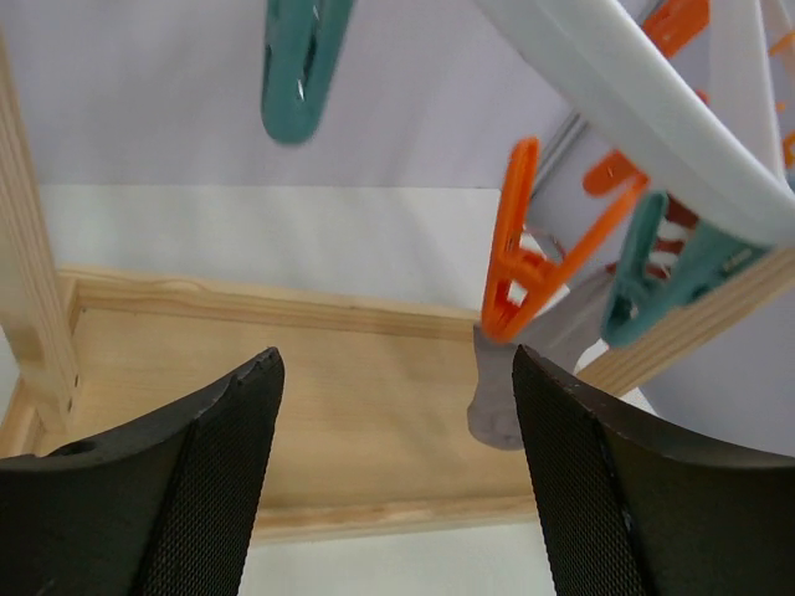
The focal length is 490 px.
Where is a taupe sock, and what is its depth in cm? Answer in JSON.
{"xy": [567, 329], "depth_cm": 35.9}
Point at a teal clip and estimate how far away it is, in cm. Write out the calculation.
Pixel: (304, 30)
Edges: (264, 68), (332, 72)
Apparent size = √((332 - 264)² + (72 - 68)²) = 68 px
Actual size ≈ 1.6 cm
Distance = focal length · actual size / apparent size = 490 · 1.6 / 68 = 11.5 cm
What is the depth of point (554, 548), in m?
0.112
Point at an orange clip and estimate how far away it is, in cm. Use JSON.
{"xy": [514, 263], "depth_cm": 16.7}
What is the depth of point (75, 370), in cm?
39.4
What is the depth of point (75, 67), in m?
0.454
